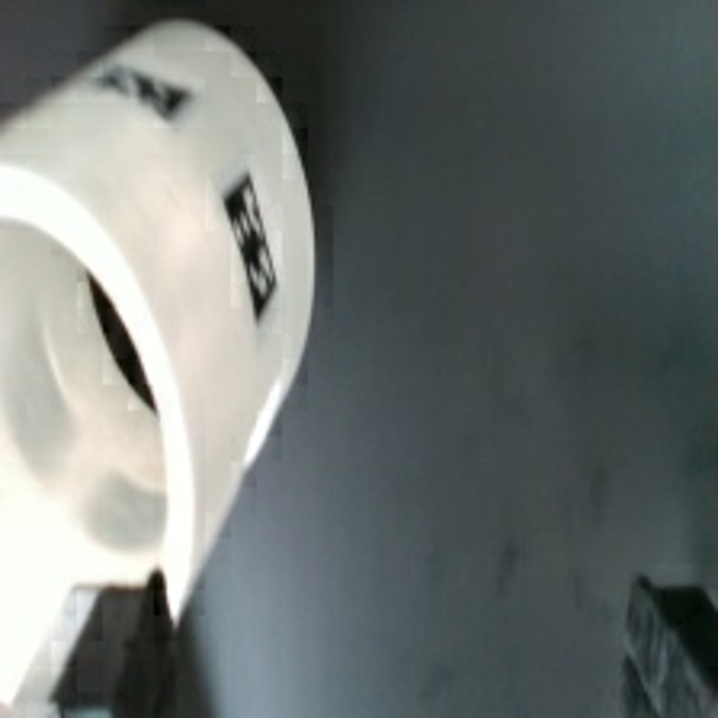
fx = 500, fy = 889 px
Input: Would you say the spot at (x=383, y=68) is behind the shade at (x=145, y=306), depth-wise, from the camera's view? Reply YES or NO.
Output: YES.
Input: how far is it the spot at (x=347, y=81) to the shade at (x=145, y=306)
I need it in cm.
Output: That's roughly 10.4 centimetres.
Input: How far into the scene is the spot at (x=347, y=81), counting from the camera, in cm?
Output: I'd say 17.7 centimetres.
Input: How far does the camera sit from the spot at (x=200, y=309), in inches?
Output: That's 4.1 inches.
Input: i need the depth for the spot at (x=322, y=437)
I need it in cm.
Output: Somewhere near 20.0 centimetres.
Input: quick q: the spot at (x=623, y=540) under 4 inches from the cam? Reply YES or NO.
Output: NO.
